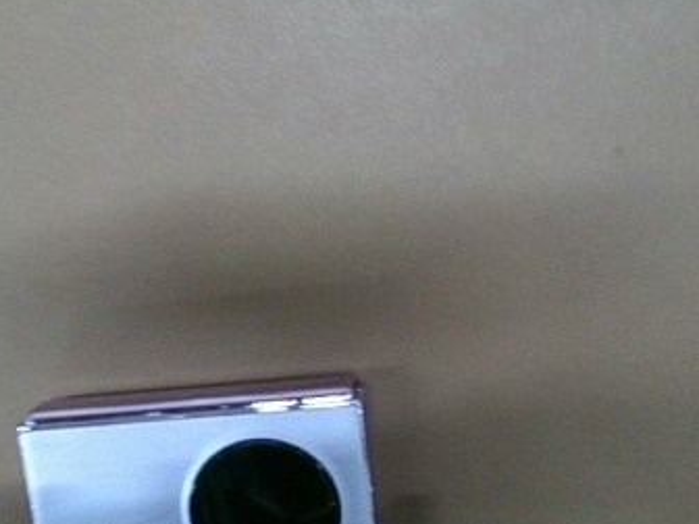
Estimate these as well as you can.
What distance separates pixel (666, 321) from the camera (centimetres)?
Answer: 17.7 centimetres.
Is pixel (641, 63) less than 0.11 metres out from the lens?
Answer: No.
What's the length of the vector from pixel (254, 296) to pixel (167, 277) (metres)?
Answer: 0.020 metres.
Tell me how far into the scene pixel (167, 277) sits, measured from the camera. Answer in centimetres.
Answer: 17.6 centimetres.
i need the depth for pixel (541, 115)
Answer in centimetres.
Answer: 17.0 centimetres.
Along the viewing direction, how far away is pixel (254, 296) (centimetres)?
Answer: 17.6 centimetres.
